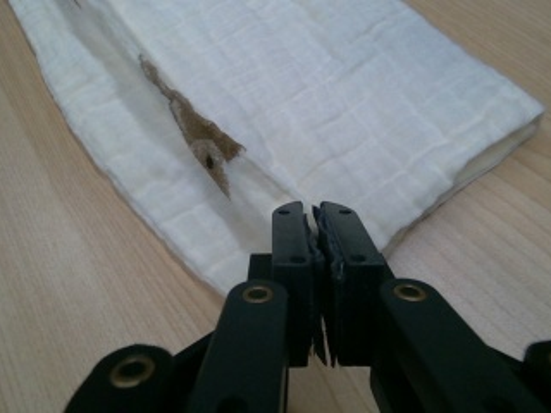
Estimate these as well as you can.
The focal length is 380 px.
> please estimate depth for the spot at pixel 283,202
Reply in plain English.
Estimated at 13.0 centimetres.
> please estimate depth for the spot at pixel 338,114
Reply in plain English.
Estimated at 15.8 centimetres.
> please estimate depth for the spot at pixel 412,214
Reply in plain English.
Estimated at 13.5 centimetres.
> please estimate depth for the spot at pixel 222,148
Reply in plain English.
Estimated at 15.2 centimetres.
> please estimate depth for the spot at pixel 38,36
Reply in plain English.
Estimated at 19.2 centimetres.
> please estimate depth for the spot at pixel 16,243
Reply in plain English.
Estimated at 14.0 centimetres.
> Give the depth of the spot at pixel 205,303 relative to the camera. Reply in plain English.
I'd say 12.6 centimetres.
